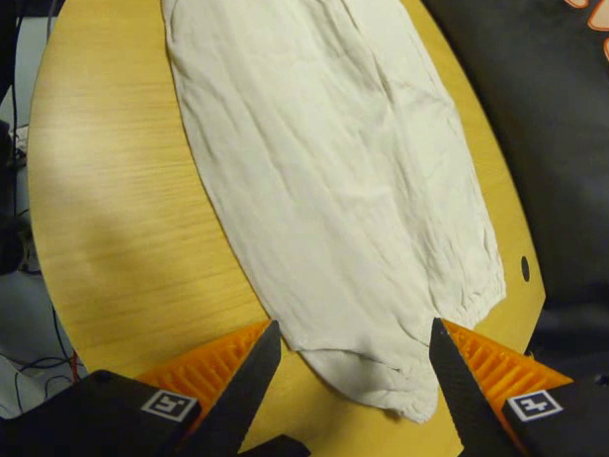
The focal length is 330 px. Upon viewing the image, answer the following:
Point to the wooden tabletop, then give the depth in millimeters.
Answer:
(119, 204), 140 millimeters

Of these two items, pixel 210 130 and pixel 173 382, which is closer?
pixel 173 382

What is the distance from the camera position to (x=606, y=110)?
393mm

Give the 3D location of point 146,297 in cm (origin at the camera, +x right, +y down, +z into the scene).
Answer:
(-7.9, 4.0, 14.1)

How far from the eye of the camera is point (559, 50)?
0.43 metres

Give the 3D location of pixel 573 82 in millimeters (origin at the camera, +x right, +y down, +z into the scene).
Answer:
(580, -350, 434)

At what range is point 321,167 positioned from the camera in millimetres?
223

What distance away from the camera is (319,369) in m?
0.18

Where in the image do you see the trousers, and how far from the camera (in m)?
(325,144), 0.231 m

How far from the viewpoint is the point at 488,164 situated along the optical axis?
0.52 metres

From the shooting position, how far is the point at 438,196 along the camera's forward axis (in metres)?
0.32

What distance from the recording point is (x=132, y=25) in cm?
14.8

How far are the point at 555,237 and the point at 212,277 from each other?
30.03 inches

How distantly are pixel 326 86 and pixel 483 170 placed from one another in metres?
0.38

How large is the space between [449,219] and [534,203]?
0.47m

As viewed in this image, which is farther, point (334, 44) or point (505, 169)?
point (505, 169)

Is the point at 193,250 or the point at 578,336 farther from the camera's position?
the point at 578,336

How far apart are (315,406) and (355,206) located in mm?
166

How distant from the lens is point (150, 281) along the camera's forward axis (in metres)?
0.14
